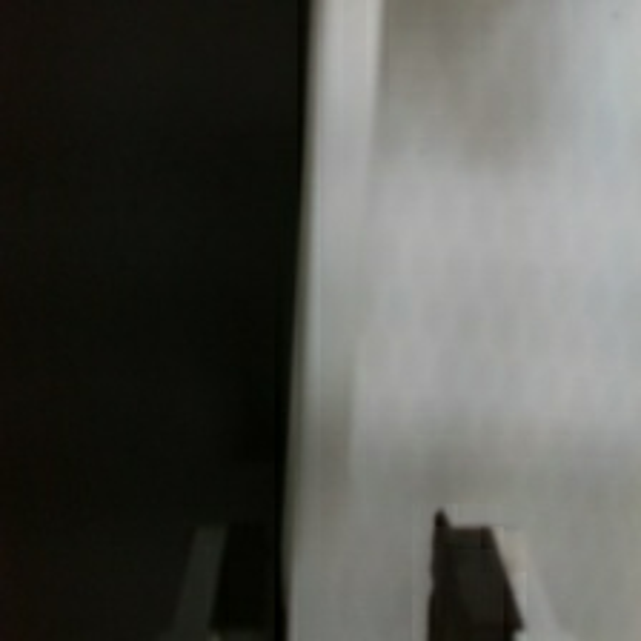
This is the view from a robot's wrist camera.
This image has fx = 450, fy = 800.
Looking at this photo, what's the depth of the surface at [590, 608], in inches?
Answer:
~4.4 inches
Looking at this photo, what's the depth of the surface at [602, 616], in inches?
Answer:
~4.4 inches
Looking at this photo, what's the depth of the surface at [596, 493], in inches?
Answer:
~4.2 inches
